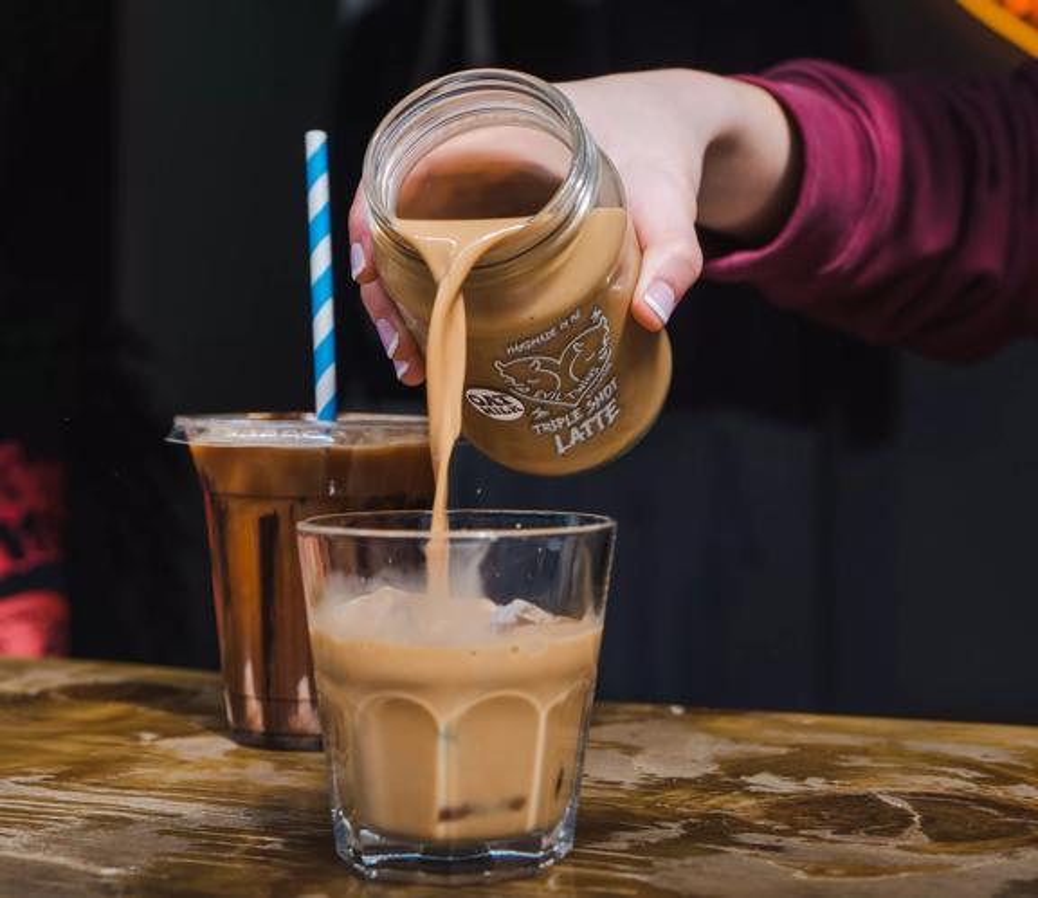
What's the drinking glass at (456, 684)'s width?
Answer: 94 mm or so.
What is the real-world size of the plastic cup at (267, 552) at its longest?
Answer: About 106 mm.
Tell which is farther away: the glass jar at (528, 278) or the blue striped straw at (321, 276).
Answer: It would be the blue striped straw.
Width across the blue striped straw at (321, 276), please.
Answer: Maybe 6 mm.
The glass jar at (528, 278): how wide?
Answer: Looks like 71 mm.
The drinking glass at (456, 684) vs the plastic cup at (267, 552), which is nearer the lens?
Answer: The drinking glass, it seems.
